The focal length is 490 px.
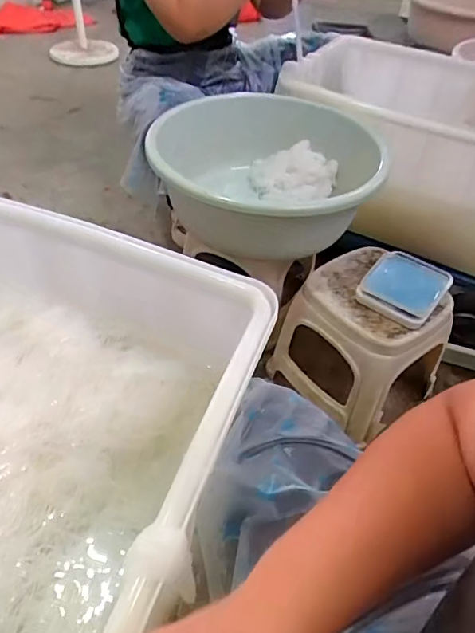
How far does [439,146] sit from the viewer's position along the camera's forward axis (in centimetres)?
101.9

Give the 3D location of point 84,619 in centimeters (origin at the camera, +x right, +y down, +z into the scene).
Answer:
(-15.0, 29.6, 47.7)

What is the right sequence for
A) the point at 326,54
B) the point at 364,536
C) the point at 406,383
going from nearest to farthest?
1. the point at 364,536
2. the point at 406,383
3. the point at 326,54

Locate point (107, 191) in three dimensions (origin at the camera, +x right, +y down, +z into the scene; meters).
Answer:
(-0.435, -0.416, 1.623)

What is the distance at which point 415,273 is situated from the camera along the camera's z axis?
92.4cm

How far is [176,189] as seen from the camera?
2.798 ft

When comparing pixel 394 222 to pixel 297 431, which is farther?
pixel 394 222

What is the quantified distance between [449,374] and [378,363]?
1.227 feet

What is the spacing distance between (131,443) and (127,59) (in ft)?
3.42

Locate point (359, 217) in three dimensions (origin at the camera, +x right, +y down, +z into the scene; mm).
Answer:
(293, -239, 1173)

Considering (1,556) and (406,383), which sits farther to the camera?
(406,383)

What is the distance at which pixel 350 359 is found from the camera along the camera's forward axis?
2.926 feet

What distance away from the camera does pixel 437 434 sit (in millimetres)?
354

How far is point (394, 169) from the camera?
107.6cm

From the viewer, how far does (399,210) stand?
1123 millimetres

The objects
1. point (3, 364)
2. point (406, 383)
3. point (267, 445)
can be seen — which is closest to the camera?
point (267, 445)

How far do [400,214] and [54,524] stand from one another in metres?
0.95

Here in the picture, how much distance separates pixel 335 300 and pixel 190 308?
0.35 meters

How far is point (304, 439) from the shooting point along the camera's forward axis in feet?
1.67

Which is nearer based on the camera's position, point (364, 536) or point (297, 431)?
point (364, 536)

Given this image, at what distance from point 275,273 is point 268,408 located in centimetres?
51.3

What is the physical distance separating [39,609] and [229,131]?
0.95 meters

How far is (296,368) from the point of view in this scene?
1012 mm
